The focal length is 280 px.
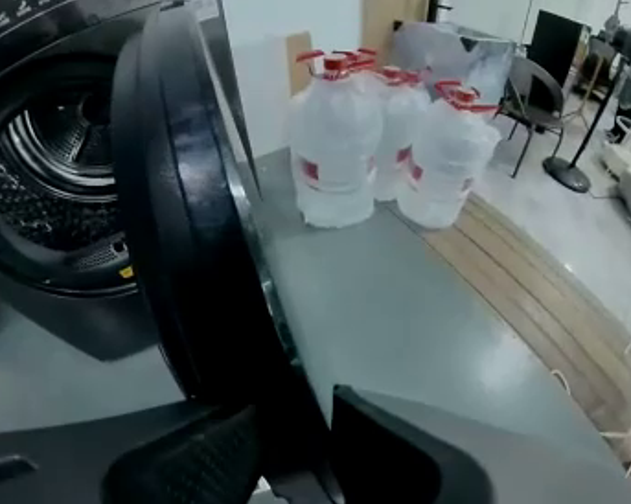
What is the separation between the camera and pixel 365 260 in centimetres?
84.3

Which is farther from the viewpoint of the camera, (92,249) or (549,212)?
(549,212)

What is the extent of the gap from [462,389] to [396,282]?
33.9 centimetres

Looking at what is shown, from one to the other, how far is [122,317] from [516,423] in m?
0.988

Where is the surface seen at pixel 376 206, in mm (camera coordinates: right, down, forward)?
(224, -166, 1000)

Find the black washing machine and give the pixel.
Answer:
(34, 157)

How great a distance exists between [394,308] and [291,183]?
64.5cm

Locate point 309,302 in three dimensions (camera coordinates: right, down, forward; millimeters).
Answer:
(-15, 141, 759)

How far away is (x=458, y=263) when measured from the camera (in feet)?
3.004

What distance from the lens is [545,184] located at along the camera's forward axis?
1.456m

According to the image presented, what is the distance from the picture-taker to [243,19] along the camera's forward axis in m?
0.951

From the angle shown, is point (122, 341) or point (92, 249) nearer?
point (92, 249)

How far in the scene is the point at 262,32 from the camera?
102.5 cm

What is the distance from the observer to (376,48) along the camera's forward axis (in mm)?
1319

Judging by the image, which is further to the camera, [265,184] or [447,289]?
[265,184]

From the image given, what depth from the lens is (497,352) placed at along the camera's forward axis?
644mm

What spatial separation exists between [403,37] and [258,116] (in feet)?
3.080

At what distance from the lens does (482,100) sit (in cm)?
125.2
